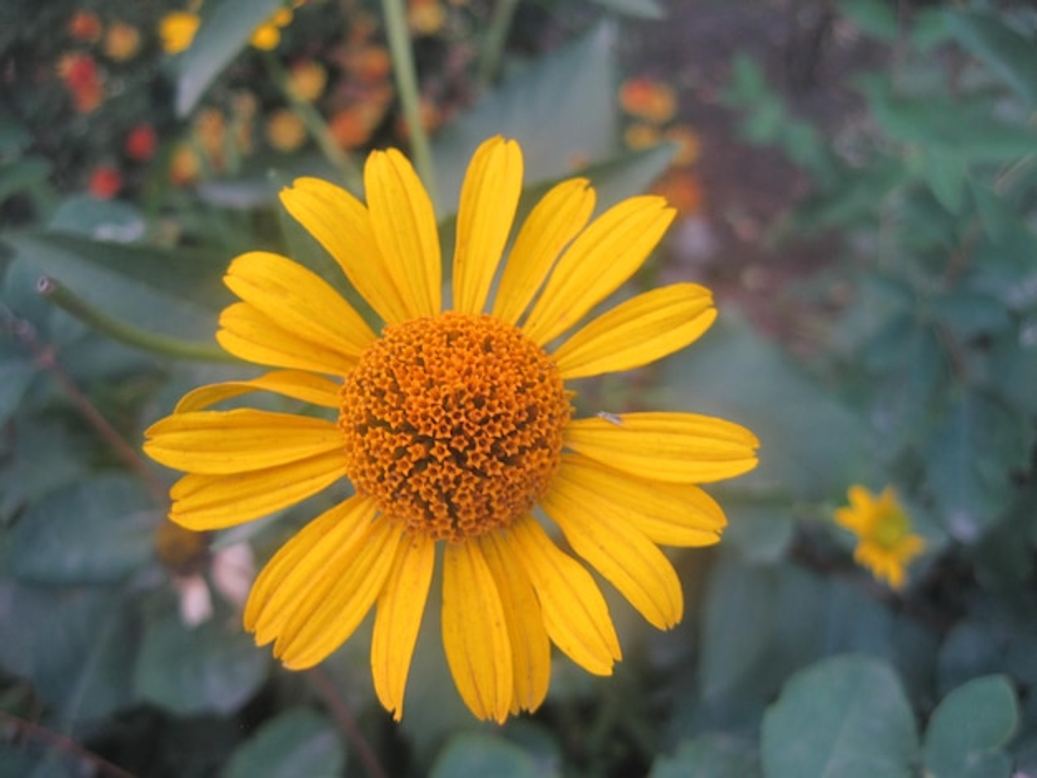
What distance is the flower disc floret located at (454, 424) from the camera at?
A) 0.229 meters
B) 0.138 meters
B
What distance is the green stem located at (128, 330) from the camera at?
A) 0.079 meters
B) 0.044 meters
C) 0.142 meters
C
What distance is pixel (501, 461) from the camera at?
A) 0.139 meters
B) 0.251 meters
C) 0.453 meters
A
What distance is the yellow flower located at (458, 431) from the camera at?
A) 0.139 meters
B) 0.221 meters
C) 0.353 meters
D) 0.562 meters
A
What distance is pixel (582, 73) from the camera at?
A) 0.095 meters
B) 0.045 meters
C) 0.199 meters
C
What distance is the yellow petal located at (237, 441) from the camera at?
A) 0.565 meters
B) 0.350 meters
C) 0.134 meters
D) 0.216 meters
C
